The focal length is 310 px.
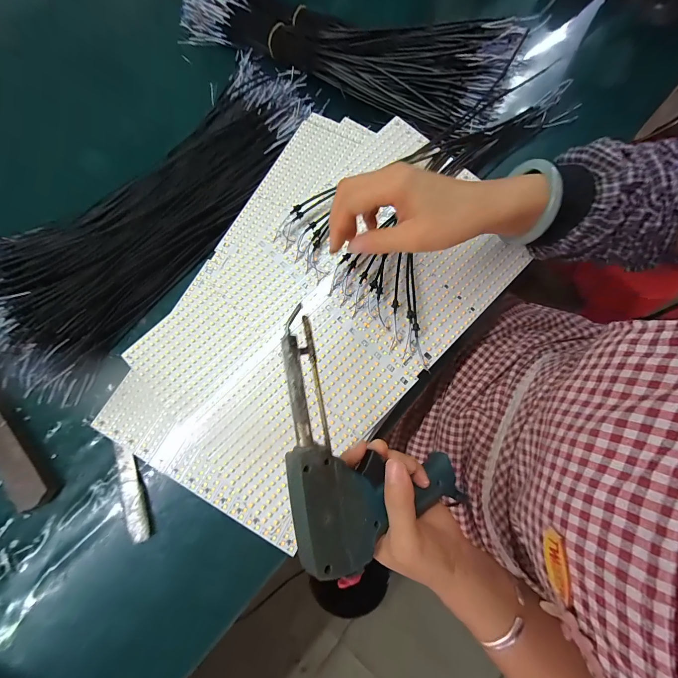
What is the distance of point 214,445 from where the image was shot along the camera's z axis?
30.2cm

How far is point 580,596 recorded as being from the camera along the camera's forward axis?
0.183 m

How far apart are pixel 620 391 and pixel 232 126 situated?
1.531 ft

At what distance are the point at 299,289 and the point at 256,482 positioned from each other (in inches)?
7.80

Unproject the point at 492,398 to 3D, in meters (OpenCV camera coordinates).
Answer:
(0.189, 0.074, 0.382)

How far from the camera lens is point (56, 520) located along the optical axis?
1.081 ft

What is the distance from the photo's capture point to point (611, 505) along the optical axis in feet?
0.572

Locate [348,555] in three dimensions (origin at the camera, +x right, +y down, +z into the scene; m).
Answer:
(0.007, 0.149, 0.214)

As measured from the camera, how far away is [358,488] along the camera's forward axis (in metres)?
0.230

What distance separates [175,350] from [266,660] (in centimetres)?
116.3

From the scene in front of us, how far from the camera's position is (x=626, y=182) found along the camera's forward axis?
0.246 m

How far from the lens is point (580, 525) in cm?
18.6

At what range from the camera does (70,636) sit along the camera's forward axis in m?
0.300

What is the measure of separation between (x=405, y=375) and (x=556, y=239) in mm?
186

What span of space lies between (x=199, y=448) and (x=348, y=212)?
25.8 centimetres

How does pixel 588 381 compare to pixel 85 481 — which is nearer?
pixel 588 381

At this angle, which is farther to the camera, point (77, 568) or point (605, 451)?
point (77, 568)

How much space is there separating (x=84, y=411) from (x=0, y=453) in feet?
0.277

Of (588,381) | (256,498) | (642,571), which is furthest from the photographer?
(256,498)

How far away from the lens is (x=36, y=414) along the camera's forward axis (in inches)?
13.91

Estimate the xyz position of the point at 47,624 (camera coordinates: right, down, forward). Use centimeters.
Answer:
(-28.4, 27.9, 30.4)

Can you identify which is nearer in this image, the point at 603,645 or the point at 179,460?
the point at 603,645

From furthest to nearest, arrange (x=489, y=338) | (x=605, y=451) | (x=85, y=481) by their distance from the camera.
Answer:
(x=489, y=338)
(x=85, y=481)
(x=605, y=451)
